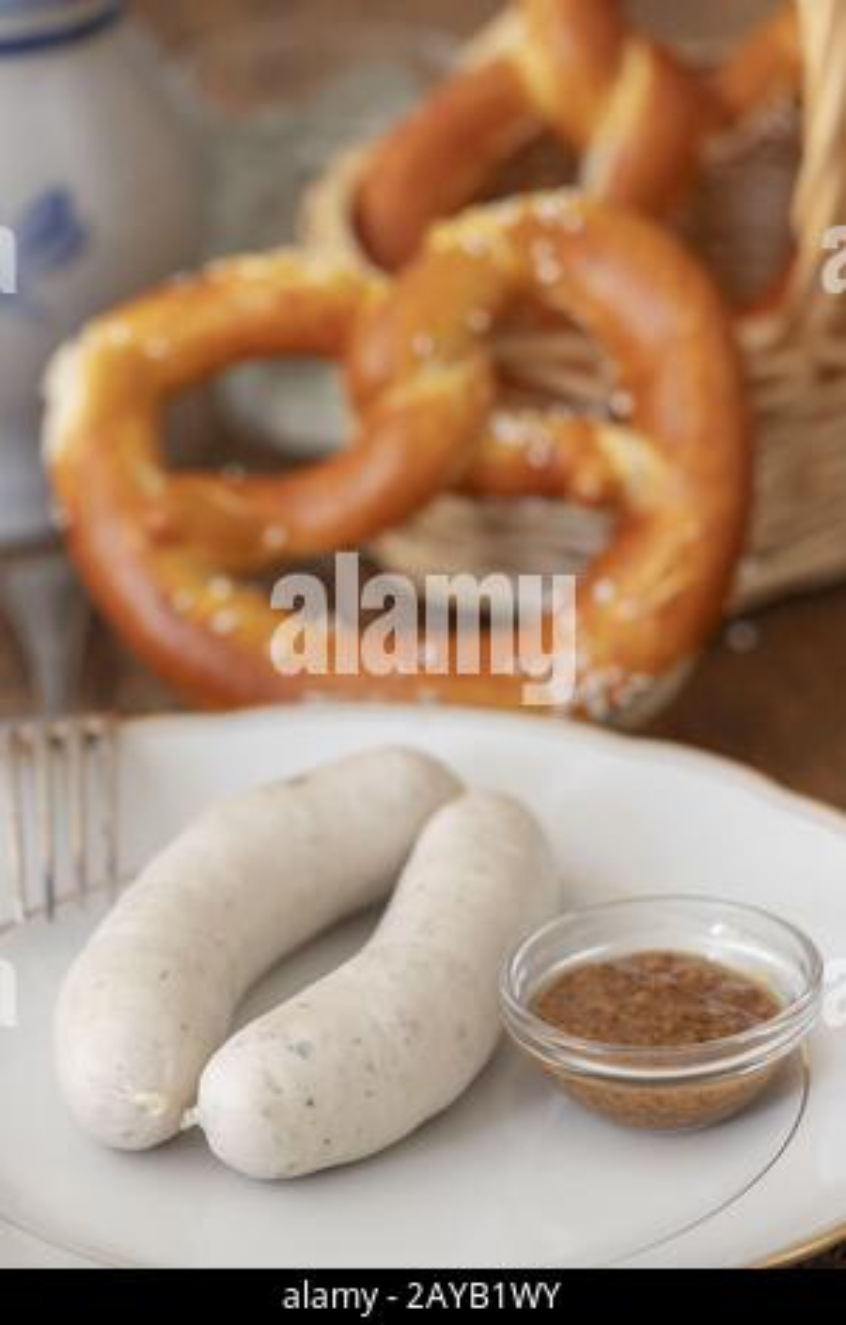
Q1. Ignore everything else; how wide is the fork tine at 46,813?
A1. 0.4 centimeters

Q2. Tell me the distance from the camera to the white sausage at 227,931.
A2. 67.7 centimeters

Q3. Is the pair of white sausage at 345,1016 or the large pretzel at 415,449 the nearer one?
A3. The pair of white sausage

Q4. For a two-finger grasp, how wide is the glass bowl of mustard at 664,1007?
A4. 5.8 centimeters

Q5. What width must the gripper clear to close on the white sausage at 227,931?
A5. 2.9 centimeters

Q6. So how far away from us is the fork tine at 46,813 in this picture?
A6. 75.0 centimeters

